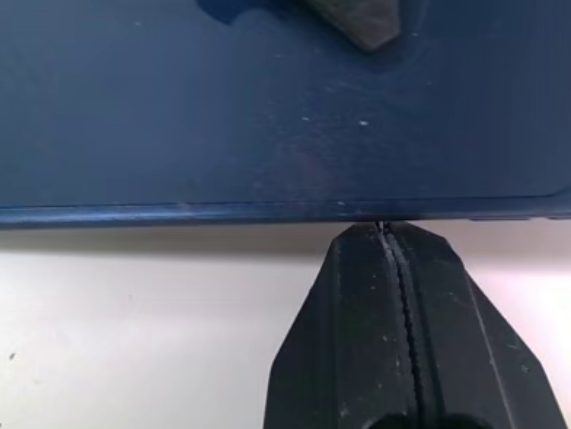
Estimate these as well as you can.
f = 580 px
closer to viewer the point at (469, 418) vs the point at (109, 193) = point at (469, 418)
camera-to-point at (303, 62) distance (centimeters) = 9
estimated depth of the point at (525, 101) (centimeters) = 9
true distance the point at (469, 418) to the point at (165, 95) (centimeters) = 6
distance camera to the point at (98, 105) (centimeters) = 9
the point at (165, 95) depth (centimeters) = 9
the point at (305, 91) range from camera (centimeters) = 9
